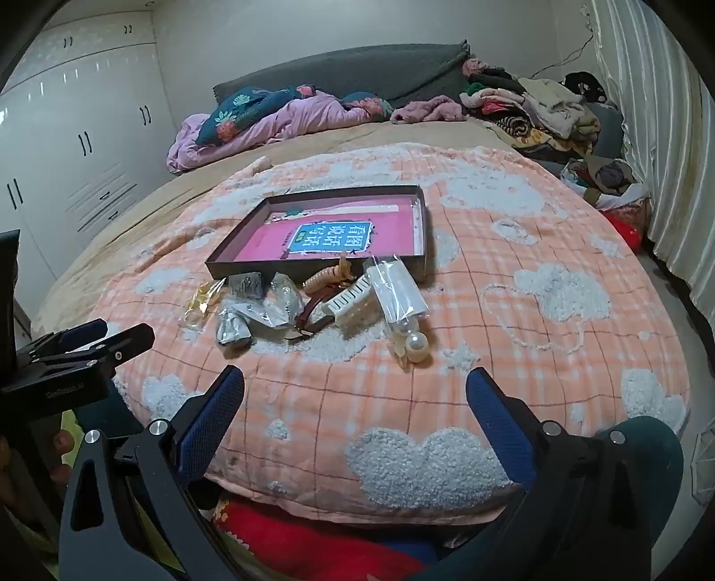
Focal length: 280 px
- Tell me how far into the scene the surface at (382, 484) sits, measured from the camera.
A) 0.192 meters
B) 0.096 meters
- A)
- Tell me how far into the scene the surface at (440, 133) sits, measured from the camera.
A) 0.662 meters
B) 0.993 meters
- B)
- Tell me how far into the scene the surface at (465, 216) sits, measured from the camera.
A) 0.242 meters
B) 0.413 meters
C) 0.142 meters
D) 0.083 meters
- B)
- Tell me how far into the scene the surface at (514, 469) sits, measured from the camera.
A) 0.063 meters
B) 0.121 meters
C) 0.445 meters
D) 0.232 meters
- A)
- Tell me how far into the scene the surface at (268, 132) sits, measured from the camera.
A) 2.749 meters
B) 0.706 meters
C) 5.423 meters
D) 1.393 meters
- D)
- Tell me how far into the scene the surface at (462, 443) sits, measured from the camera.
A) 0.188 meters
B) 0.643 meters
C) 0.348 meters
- A)
